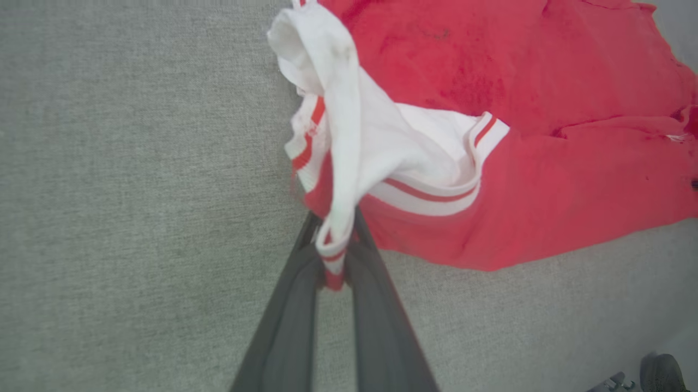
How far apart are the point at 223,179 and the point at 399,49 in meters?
0.138

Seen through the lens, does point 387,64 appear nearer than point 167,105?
No

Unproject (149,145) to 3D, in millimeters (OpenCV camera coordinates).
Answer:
(-104, -21, 138)

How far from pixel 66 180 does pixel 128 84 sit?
0.059m

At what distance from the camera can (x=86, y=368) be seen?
114 mm

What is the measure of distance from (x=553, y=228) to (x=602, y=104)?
134 mm

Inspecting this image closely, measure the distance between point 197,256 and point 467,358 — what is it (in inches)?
6.68

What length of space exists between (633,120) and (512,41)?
0.439ft

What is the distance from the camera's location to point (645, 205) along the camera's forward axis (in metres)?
0.206

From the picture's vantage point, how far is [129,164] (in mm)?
134

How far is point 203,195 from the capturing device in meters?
0.139

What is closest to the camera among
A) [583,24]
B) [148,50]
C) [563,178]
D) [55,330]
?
[55,330]

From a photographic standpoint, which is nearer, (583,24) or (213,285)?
(213,285)

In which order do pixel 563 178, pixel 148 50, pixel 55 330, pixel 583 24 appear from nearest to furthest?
pixel 55 330, pixel 148 50, pixel 563 178, pixel 583 24

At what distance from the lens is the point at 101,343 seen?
0.117m

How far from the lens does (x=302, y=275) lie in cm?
6.9

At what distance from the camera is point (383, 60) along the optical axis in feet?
0.566

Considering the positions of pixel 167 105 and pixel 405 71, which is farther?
pixel 405 71

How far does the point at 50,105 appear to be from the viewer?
13.2cm

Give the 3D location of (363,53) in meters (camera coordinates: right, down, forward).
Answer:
(0.010, -0.083, 0.167)

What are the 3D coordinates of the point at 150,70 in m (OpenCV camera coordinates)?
(-0.110, -0.064, 0.146)

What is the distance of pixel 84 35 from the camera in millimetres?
143

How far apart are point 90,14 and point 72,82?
0.046 metres
